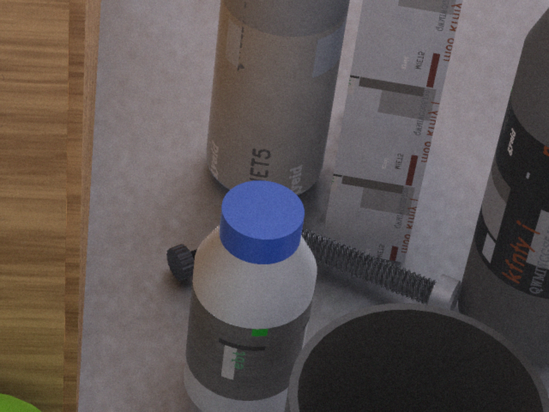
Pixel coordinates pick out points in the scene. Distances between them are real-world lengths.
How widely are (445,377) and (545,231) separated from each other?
0.077 m

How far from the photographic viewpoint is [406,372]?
0.607 metres

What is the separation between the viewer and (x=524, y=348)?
27.08 inches

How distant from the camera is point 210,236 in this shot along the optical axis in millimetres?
622

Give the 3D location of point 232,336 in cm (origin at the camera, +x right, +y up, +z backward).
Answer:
(-1.6, -4.8, -62.1)

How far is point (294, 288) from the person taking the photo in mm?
613

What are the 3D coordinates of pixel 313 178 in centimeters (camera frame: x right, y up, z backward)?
(1.7, 1.2, -74.7)

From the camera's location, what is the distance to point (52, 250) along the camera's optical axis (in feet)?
1.781

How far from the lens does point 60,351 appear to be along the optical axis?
0.579m

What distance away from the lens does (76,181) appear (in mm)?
526

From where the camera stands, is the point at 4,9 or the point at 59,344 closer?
the point at 4,9

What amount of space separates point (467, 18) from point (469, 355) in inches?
11.95

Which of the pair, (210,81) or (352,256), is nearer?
(352,256)

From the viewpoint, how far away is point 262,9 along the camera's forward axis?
66.8 centimetres

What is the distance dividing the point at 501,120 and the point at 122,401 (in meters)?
0.249

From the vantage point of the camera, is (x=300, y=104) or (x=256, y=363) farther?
(x=300, y=104)

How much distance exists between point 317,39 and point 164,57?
0.480ft
